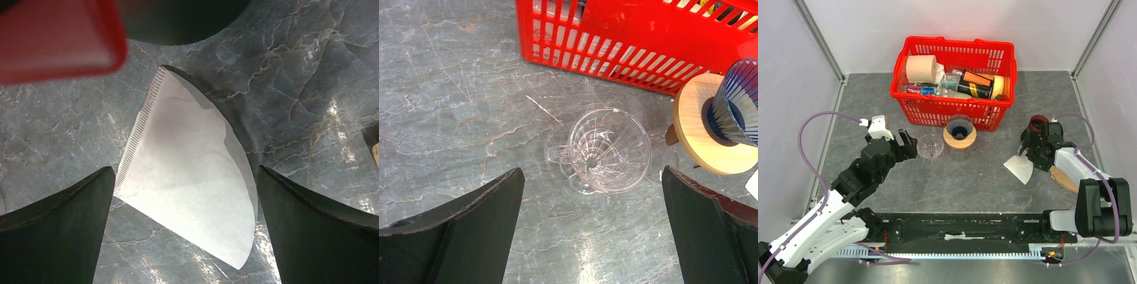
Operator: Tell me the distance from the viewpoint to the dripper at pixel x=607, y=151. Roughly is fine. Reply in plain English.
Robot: 36 cm, roughly.
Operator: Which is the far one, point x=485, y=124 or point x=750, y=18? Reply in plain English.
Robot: point x=485, y=124
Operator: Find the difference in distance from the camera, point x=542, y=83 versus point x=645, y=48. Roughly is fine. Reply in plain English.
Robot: 8 cm.
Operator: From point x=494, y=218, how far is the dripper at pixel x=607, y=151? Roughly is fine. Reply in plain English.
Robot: Roughly 27 cm in a straight line.
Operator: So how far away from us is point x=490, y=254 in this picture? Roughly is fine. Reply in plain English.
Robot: It's about 11 cm away.
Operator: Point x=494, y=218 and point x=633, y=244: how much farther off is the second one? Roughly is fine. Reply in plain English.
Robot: 25 cm behind.
